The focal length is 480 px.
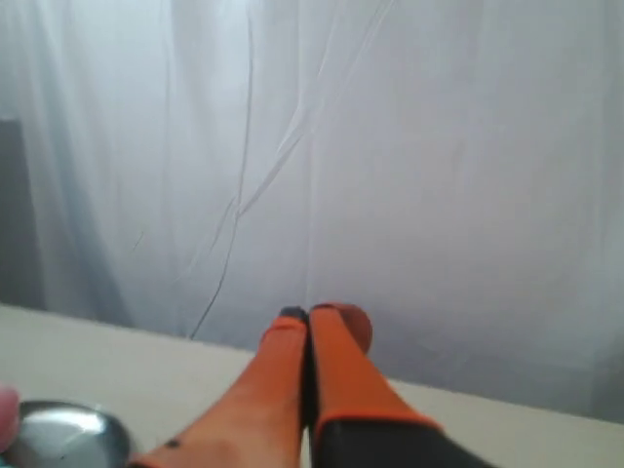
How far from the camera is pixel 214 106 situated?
2.858ft

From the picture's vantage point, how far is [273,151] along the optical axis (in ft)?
2.81

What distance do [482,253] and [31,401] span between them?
26.42 inches

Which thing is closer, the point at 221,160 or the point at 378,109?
the point at 378,109

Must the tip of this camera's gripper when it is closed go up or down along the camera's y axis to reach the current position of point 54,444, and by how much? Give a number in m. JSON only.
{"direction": "down", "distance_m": 0.231}

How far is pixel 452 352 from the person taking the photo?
0.82 m

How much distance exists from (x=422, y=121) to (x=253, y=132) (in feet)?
0.98

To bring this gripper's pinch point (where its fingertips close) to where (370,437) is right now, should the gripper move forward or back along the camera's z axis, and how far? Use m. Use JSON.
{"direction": "back", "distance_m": 0.054}

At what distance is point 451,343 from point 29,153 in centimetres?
92.7

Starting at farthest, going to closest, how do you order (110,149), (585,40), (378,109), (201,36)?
(110,149) → (201,36) → (378,109) → (585,40)

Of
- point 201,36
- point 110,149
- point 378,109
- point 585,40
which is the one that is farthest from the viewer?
point 110,149

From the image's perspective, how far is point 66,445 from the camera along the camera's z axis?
556 mm

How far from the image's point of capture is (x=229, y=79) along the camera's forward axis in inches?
33.40

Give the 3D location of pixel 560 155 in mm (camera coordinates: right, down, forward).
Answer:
(361, -85, 702)

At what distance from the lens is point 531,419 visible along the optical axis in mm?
648

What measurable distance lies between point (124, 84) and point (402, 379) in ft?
2.46

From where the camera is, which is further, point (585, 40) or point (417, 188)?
point (417, 188)

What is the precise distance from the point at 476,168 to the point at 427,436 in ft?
2.38

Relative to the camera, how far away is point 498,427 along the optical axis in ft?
2.06

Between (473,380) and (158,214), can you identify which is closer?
(473,380)

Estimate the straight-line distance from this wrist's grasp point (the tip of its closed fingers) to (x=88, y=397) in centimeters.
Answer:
65.5

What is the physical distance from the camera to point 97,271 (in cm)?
104.6

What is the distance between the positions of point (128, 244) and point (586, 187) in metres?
0.84

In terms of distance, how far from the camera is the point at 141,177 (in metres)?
0.95

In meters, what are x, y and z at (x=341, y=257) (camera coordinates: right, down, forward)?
(0.055, 0.078, 0.855)

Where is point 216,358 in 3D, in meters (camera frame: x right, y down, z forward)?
(-0.150, 0.230, 0.772)

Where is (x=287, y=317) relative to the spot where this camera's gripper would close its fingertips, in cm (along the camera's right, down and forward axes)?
(-0.5, -0.9, -1.1)
